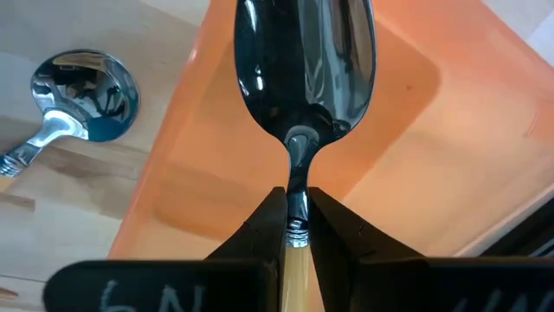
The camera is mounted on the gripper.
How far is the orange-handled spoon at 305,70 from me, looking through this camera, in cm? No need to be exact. around 9 centimetres
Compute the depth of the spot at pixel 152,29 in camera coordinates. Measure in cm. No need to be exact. around 12 centimetres
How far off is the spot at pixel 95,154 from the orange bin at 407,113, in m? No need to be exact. around 0.18 metres
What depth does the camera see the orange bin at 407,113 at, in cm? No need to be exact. around 16 centimetres
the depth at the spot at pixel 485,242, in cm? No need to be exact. around 23 centimetres
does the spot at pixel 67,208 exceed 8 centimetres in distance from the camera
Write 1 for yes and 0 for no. 1
